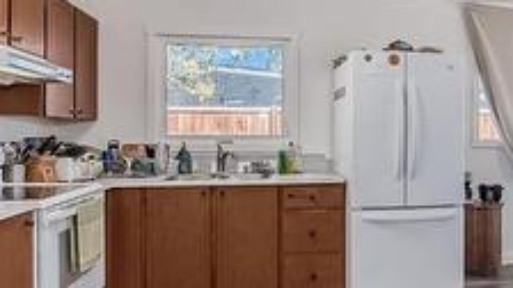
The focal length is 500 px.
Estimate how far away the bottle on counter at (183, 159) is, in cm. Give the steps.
Opposite edges: (183, 141), (188, 174)
Real size ~ 25.7 cm
Size in the image = sqrt((188 - 183)**2 + (174 - 141)**2) = 33 px
Distance = focal length * real size / size in the image = 500 * 25.7 / 33 = 389.4 cm
